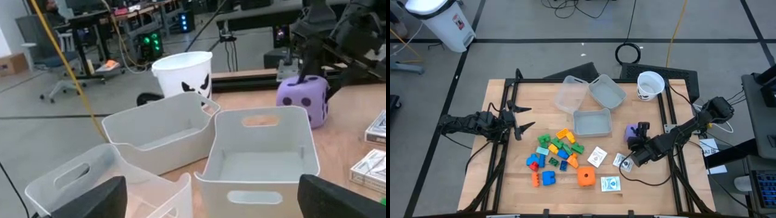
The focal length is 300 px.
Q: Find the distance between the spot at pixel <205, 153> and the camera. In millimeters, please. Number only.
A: 503
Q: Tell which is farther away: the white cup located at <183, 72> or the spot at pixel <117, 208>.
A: white cup located at <183, 72>
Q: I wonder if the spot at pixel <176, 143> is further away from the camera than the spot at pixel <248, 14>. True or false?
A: false
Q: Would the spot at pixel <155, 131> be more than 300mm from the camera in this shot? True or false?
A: true
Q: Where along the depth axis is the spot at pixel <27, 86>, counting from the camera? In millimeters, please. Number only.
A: 4972
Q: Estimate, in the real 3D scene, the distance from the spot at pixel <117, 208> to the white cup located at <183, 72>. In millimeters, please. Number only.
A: 549
